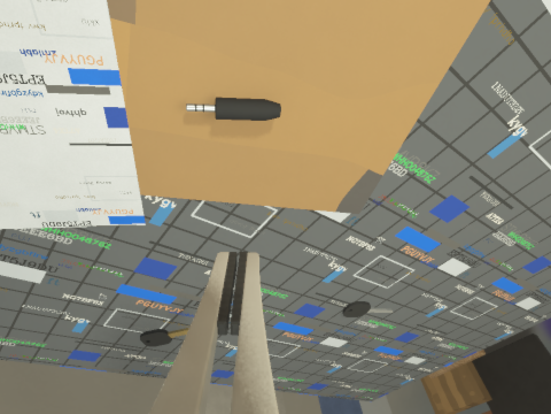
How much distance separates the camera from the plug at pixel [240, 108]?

roughly 6.6 inches

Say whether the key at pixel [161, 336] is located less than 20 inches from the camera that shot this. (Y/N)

Y

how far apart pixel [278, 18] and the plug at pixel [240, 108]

roughly 1.6 inches

